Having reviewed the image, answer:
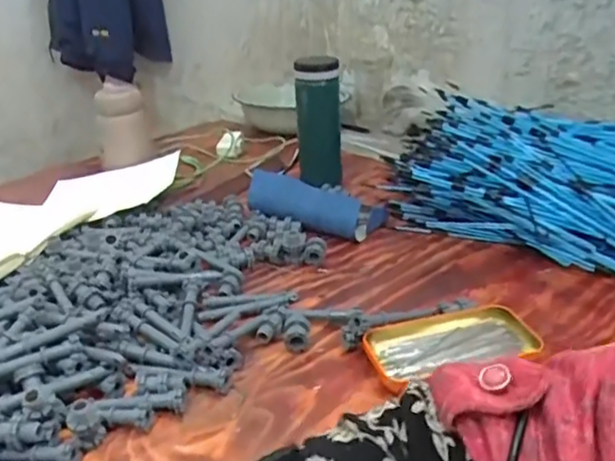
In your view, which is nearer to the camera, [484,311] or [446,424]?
[446,424]

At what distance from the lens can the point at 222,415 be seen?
516mm

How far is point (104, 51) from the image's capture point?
5.730 feet

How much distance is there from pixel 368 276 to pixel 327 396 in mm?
218

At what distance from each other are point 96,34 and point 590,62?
129.3cm

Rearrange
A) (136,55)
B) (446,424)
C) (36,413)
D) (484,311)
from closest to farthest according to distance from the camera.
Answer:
(446,424)
(36,413)
(484,311)
(136,55)

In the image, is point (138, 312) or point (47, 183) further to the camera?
point (47, 183)

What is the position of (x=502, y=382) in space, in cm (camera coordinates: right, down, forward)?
(7.5, 5.8, 24.6)

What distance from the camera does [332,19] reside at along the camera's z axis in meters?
1.424

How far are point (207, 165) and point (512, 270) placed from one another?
611 millimetres

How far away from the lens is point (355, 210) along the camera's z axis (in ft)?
2.687

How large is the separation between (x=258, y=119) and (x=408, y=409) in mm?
1055

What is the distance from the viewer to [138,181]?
0.907m

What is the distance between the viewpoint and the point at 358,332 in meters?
0.574

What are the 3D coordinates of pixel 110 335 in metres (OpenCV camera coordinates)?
(-0.174, 0.093, 0.565)

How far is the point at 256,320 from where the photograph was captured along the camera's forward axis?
605 mm

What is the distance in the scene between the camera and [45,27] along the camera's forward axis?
6.746 ft

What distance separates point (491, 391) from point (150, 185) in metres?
0.718

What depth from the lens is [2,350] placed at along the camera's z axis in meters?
0.538

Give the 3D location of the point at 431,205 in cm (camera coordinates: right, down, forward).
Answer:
(16.3, -3.3, 83.9)

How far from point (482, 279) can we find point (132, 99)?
0.588 metres

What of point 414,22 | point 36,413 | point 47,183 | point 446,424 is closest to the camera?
point 446,424

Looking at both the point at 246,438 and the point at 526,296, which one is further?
the point at 526,296
